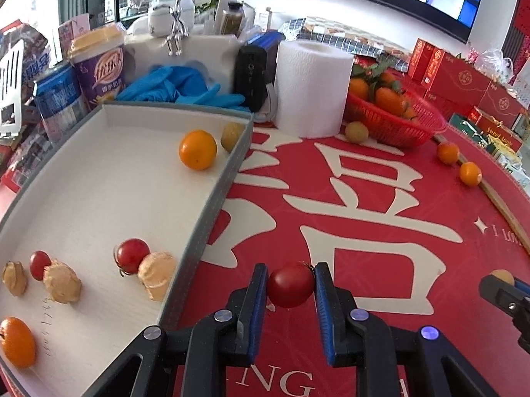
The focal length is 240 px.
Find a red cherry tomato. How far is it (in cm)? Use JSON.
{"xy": [290, 286], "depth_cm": 10.9}
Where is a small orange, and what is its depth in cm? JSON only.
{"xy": [198, 147], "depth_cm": 18.0}
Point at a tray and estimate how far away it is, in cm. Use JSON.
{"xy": [117, 182], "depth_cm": 17.6}
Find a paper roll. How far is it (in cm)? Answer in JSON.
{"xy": [313, 72], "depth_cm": 19.8}
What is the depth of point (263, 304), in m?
0.10
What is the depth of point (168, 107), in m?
0.21
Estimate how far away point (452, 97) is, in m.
1.07
